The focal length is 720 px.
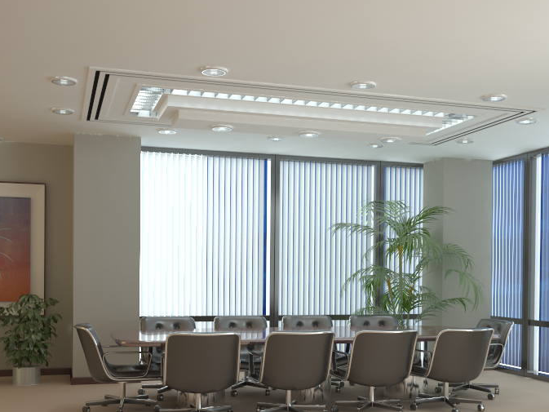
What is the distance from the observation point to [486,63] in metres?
5.81

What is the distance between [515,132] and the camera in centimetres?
850

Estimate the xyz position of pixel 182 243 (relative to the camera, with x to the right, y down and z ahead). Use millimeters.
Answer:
(-1261, 518, 9867)

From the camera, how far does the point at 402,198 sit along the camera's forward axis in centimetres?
1088

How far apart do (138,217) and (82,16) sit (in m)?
4.30

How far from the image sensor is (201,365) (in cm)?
610

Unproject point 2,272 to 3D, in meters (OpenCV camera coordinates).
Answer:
(-3.50, 0.87, 9.29)

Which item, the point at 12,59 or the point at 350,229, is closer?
the point at 12,59

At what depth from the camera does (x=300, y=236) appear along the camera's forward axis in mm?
10351

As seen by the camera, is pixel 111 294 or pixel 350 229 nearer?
pixel 111 294

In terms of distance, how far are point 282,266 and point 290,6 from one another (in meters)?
6.00

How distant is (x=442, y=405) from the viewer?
7315 mm

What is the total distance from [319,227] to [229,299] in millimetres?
1681

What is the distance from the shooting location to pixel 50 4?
4707mm

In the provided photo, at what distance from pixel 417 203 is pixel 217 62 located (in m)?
5.80

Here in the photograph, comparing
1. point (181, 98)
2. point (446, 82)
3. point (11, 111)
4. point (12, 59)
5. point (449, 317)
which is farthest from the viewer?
point (449, 317)

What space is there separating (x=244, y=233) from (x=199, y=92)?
11.4 feet

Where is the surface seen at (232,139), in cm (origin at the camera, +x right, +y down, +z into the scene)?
(-52, -82, 918)

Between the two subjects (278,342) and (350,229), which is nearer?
(278,342)

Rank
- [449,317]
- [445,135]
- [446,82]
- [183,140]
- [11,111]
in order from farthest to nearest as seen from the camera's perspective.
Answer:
[449,317]
[183,140]
[445,135]
[11,111]
[446,82]

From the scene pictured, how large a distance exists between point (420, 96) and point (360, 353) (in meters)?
2.47

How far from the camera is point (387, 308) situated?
35.0 ft

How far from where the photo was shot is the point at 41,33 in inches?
207
